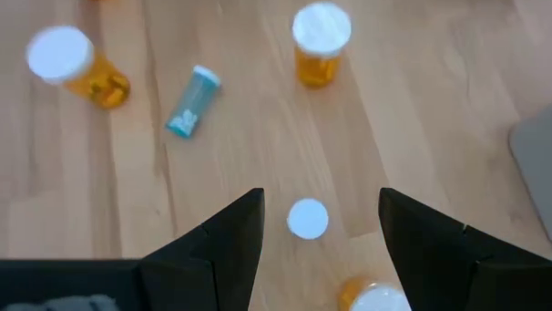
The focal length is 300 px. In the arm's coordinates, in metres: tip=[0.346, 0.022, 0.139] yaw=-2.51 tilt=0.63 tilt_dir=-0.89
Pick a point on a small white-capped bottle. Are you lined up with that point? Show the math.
Small white-capped bottle: at (308, 217)
Going straight down, the gripper lands at: (312, 212)
Error right in the picture ~ -0.002 m
Error up in the picture ~ -0.003 m
Picture right, in the arm's axes = (cos(yaw), sin(yaw)) = (cos(-2.51), sin(-2.51)) = (-0.807, -0.590)
Picture up, in the arm's axes = (-sin(yaw), cos(yaw)) = (0.590, -0.807)
Move = error right * picture right + error up * picture up = -0.002 * (-0.807, -0.590) + (-0.003) * (0.590, -0.807) = (0.000, 0.004) m
Goal = tip + move = (0.346, 0.022) + (0.000, 0.004) = (0.346, 0.026) m
Distance to move = sqrt(0.000**2 + 0.004**2) = 0.004 m
Lined up (within 0.02 m)? 0.004 < 0.02, so yes
